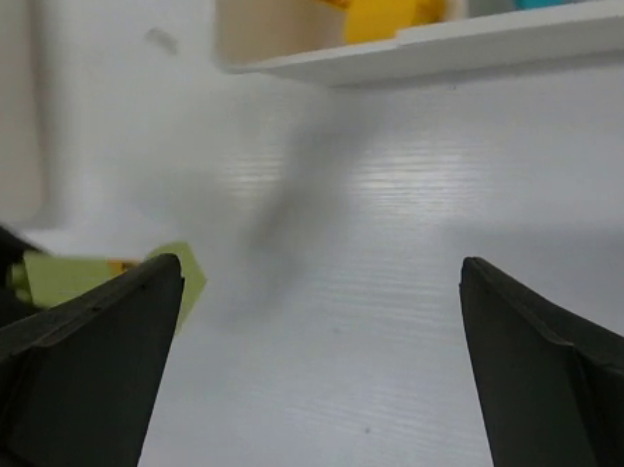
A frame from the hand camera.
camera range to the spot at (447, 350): 31.2 cm
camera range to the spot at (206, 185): 37.2 cm
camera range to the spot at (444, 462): 31.8 cm
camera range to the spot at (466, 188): 30.0 cm
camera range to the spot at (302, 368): 35.2 cm
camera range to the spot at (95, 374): 10.4 cm
